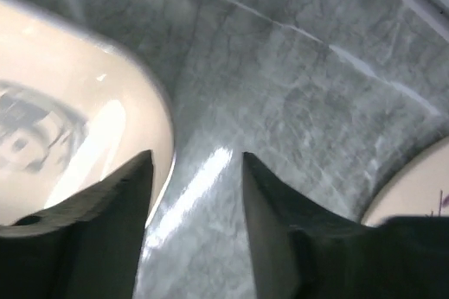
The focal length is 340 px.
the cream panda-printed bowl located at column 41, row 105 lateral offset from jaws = 3.3 inches left.
